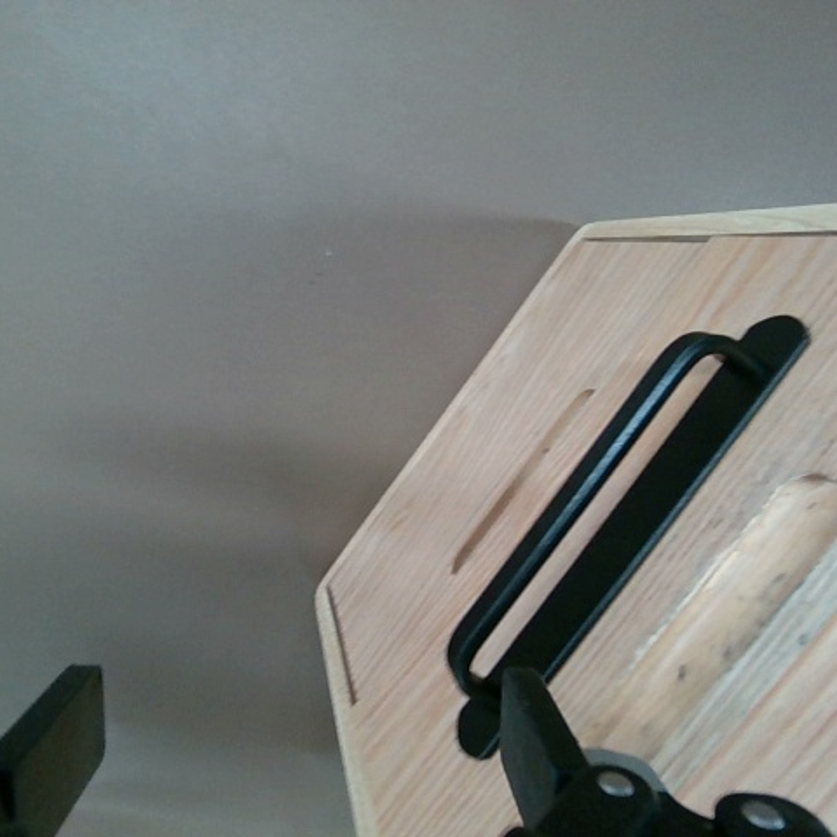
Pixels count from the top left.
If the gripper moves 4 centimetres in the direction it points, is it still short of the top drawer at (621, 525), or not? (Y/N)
Y

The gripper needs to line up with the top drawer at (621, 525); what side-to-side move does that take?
right 11.7 centimetres

